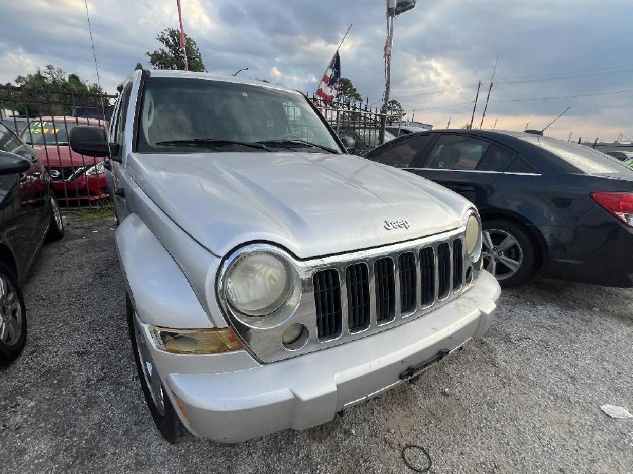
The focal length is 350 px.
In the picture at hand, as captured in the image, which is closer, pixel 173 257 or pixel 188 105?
pixel 173 257

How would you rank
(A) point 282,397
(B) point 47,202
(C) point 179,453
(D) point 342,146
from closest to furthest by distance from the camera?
(A) point 282,397 < (C) point 179,453 < (D) point 342,146 < (B) point 47,202

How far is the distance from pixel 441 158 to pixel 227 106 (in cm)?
257

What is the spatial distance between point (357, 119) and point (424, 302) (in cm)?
835

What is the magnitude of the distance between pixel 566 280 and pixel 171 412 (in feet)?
11.8

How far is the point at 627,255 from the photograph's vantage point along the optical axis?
296cm

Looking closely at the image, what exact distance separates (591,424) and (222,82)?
131 inches

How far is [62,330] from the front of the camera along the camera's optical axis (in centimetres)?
257

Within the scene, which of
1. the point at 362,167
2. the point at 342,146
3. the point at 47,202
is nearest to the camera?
the point at 362,167

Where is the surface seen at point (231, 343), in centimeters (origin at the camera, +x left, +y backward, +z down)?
(31, -124, 39)

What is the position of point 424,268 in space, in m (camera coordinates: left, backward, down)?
(-0.52, -1.74, 0.15)

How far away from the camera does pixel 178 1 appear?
10157 millimetres

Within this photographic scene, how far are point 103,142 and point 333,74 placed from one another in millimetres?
7695

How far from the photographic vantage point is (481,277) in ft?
7.21

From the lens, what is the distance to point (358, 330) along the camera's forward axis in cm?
149

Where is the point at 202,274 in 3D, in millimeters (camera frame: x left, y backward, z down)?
(401, -1221, 132)

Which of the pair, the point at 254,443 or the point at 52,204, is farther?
the point at 52,204

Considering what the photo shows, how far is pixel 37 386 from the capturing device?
200 cm

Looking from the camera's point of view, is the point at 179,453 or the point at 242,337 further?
the point at 179,453

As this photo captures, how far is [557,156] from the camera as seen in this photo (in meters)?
3.46

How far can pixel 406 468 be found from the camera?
168 cm

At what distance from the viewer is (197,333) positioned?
123 cm

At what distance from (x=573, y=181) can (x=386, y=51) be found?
21.9ft
